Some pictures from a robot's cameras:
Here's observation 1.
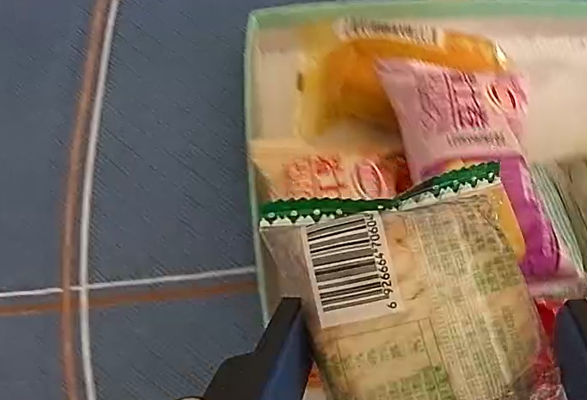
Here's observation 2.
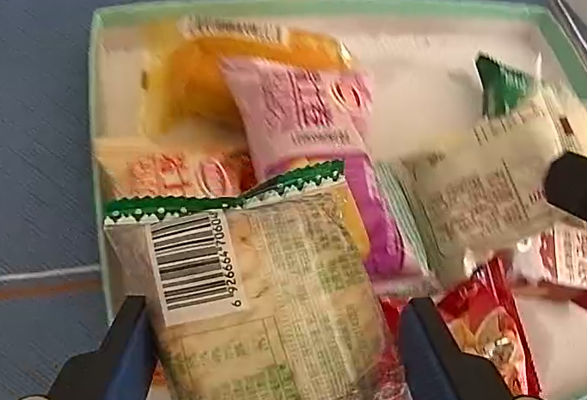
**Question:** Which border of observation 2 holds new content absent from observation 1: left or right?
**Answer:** right

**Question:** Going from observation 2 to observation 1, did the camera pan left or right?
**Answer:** left

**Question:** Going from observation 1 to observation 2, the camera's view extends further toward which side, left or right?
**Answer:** right

